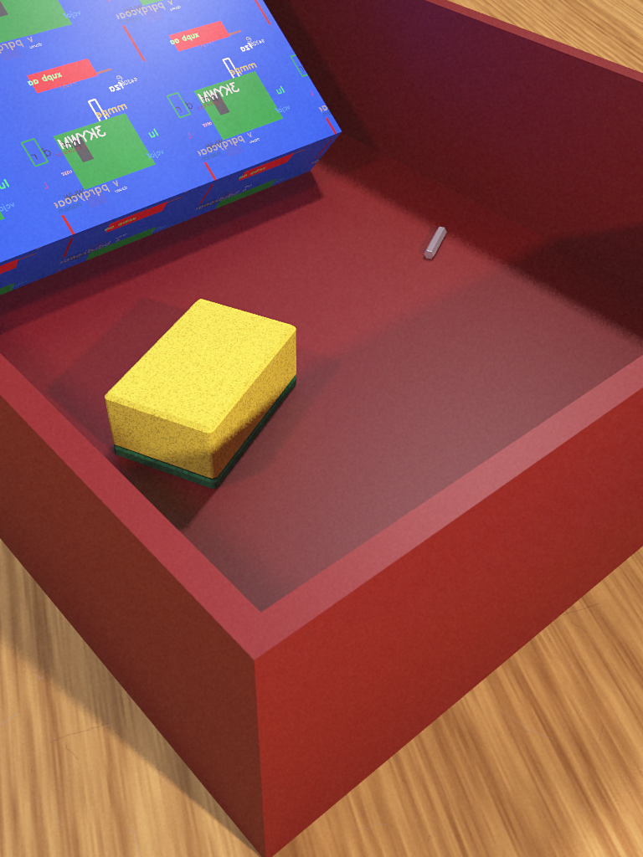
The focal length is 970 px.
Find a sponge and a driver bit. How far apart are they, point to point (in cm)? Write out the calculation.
Sponge: at (203, 392), depth ≈ 45.1 cm
Driver bit: at (434, 243), depth ≈ 61.2 cm
Difference across the image ≈ 16.2 cm
Depth difference = 61.2 - 45.1 = 16.1 cm
Total distance = sqrt(difference across the image^2 + depth difference^2) = sqrt(16.2^2 + 16.1^2) = 22.8 cm
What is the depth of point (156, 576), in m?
0.283
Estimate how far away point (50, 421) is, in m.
0.318
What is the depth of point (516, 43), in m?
0.579
